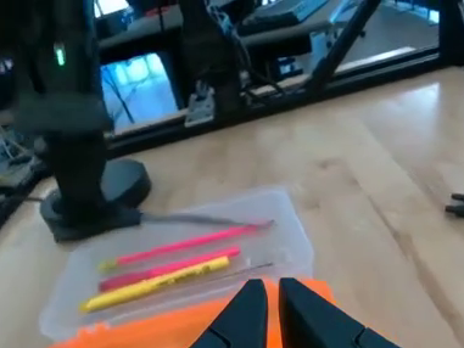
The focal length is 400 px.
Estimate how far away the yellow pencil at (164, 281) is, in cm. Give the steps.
Actual size ≈ 13.8 cm
Endpoints: (80, 308), (229, 261)
Size in pixels = √((229 − 80)² + (308 − 261)²) = 156 px
Depth = focal length × actual size ÷ size in pixels = 400 × 13.8 ÷ 156 = 35.4 cm
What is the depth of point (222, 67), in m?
0.631
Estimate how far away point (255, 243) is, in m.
0.372
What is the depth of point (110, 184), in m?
0.542
